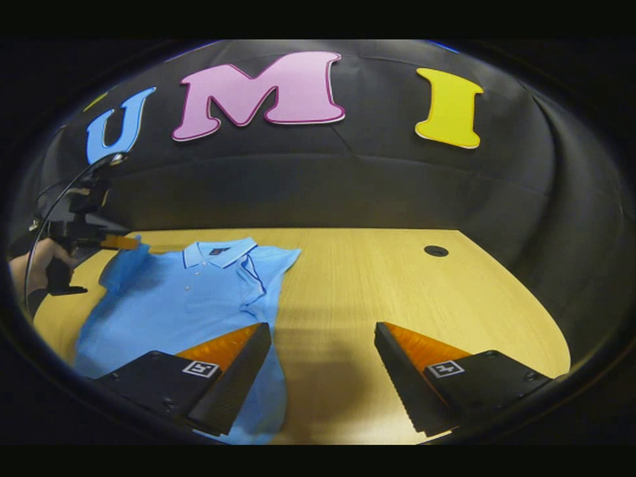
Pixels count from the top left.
(1) Find the distance between the counter at (427, 291) and the camera. (in metres) Number only.
Solution: 0.271
(2) Pixel (352, 359) — depth (metres)? Number only.
Solution: 0.174
(3) Pixel (330, 114) is how far from the camera (metres)? Number only.
Solution: 0.331
